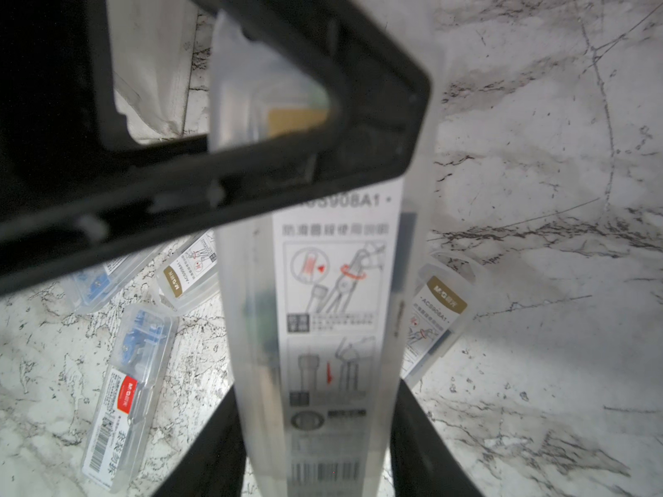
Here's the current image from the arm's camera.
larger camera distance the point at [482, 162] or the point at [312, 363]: the point at [482, 162]
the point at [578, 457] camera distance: 16 cm
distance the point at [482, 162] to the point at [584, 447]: 16 cm
